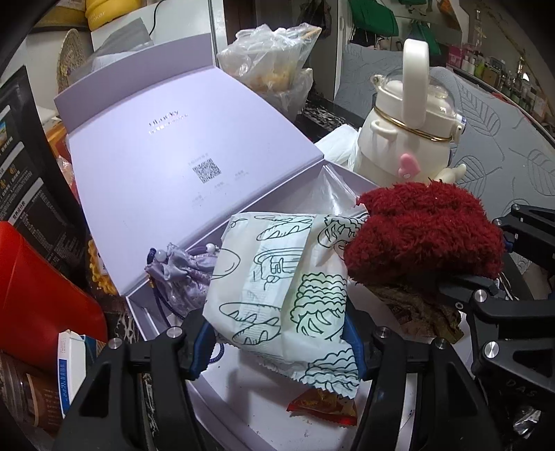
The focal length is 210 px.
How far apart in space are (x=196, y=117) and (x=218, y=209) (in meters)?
0.11

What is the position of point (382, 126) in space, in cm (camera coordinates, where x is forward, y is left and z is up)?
(14.6, -8.9, 9.1)

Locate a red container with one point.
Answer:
[42,295]

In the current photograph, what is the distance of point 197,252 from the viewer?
14.6cm

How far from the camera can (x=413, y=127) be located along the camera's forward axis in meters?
0.12

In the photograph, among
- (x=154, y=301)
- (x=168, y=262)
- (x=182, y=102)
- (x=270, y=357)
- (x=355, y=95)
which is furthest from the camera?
(x=355, y=95)

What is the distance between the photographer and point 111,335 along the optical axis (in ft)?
0.49

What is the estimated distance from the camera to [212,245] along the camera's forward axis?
0.15 m

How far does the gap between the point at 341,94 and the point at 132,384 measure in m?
0.94

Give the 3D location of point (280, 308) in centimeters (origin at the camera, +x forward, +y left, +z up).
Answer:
(7.7, -0.1, -2.8)

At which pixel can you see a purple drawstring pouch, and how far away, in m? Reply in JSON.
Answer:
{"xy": [184, 274], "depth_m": 0.116}

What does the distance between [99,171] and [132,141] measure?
0.04 meters

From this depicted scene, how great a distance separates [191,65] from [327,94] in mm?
2019

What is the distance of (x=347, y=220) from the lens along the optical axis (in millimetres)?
100

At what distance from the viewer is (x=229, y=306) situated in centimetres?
8.2

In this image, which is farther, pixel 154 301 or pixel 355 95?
pixel 355 95

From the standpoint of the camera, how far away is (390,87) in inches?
5.05

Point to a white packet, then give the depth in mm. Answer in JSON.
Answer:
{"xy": [278, 278], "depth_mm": 82}

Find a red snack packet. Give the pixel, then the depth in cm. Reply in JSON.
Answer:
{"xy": [323, 406], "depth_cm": 9.8}

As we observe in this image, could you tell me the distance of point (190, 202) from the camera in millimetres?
152

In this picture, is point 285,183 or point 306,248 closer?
point 306,248
